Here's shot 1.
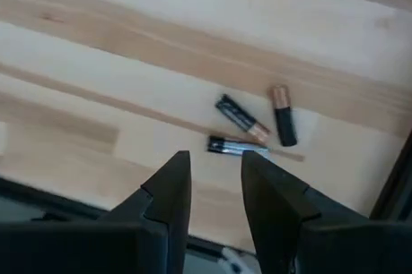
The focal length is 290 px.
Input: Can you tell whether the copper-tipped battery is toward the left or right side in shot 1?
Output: right
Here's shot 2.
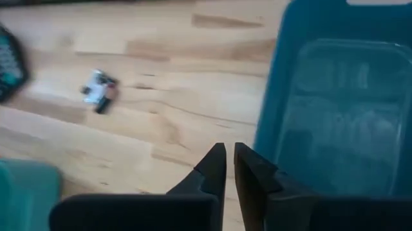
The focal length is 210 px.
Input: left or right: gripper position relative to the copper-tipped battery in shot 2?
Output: right
